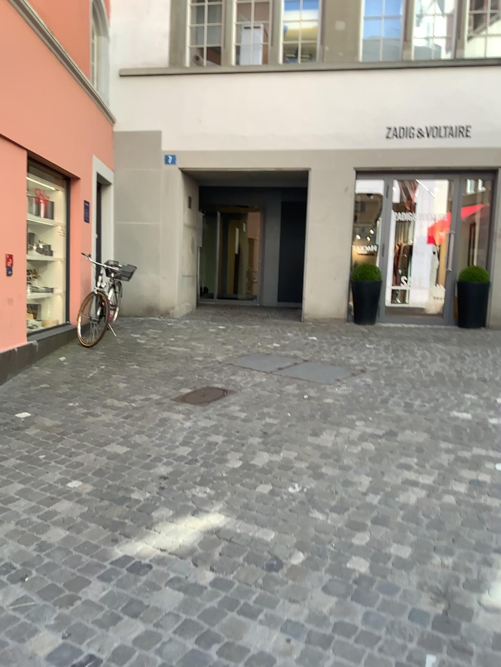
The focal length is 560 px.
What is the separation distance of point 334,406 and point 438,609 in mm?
2413

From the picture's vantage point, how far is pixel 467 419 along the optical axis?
4.11m

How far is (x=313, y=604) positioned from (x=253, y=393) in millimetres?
2743

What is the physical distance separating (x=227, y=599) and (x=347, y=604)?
1.49 ft

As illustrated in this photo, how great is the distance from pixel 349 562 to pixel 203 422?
1917 mm

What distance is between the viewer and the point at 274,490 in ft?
9.91

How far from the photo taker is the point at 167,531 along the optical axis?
8.50 feet

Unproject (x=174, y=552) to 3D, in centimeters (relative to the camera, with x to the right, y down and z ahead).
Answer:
(-33, 96, 242)

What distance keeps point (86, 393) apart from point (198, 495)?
2150 mm

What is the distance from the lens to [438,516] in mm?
2736

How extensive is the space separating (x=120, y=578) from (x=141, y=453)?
50.8 inches

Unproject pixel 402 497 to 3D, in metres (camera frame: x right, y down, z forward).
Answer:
(0.79, 0.87, 2.93)

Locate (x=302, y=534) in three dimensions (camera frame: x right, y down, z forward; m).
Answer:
(0.24, 0.94, 2.58)

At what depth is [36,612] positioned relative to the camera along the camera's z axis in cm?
205

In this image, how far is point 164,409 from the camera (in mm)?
4371

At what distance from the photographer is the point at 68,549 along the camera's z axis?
2447 millimetres

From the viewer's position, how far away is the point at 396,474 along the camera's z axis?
321cm

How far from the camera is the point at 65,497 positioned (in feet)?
9.57
